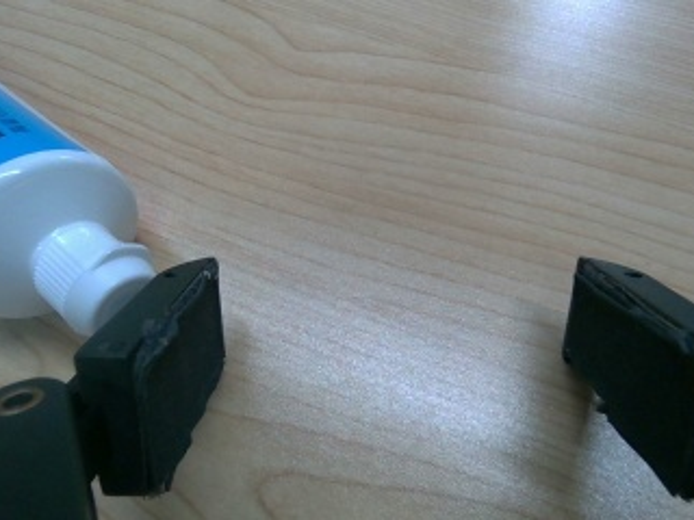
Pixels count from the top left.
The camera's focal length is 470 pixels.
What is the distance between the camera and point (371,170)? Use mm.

130 mm

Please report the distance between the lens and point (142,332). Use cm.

6.3 cm

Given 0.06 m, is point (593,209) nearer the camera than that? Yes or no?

no

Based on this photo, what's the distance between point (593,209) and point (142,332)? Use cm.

11.2 cm

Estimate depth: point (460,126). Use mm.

137 mm

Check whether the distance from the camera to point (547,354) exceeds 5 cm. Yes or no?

yes

